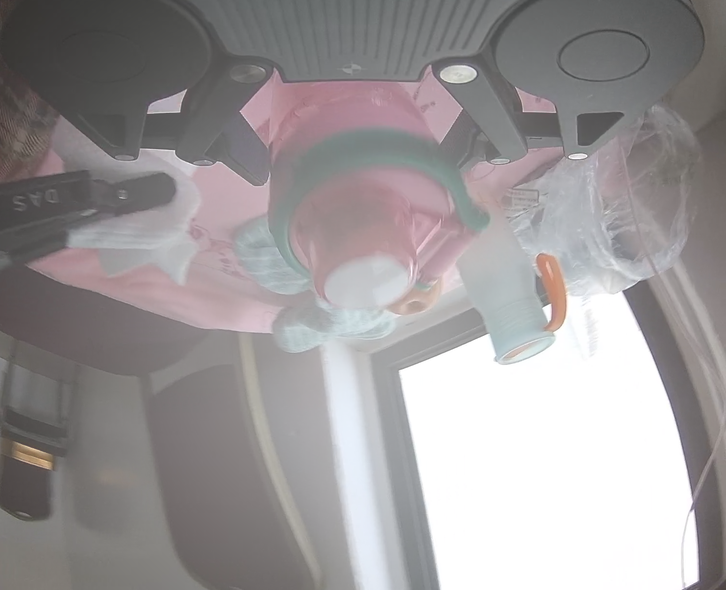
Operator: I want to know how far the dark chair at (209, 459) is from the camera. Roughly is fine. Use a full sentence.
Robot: In camera coordinates, the dark chair at (209, 459) has a depth of 0.50 meters.
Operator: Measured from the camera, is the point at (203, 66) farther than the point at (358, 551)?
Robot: no
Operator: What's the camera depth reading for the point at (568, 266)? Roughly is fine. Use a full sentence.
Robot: The point at (568, 266) sits 0.28 meters from the camera.
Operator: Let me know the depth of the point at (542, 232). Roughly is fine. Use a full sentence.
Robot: Seen from the camera, the point at (542, 232) lies at a depth of 0.30 meters.
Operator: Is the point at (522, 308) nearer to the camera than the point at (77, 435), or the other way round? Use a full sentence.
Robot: Of the point at (77, 435) and the point at (522, 308), the shallower in depth is the point at (522, 308).
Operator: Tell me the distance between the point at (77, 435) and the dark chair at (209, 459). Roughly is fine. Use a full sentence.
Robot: As the crow flies, the point at (77, 435) to the dark chair at (209, 459) is 1.38 meters.
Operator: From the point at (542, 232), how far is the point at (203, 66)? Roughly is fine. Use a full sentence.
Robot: Measured in 3D, the distance from the point at (542, 232) to the point at (203, 66) is 0.32 meters.
